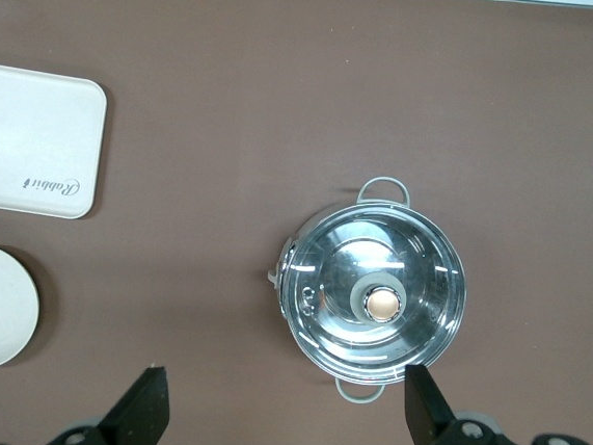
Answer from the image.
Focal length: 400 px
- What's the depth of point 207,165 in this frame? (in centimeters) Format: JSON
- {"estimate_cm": 65.4}
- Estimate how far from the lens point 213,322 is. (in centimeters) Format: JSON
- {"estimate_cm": 65.8}
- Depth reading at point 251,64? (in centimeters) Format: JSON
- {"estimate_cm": 65.0}
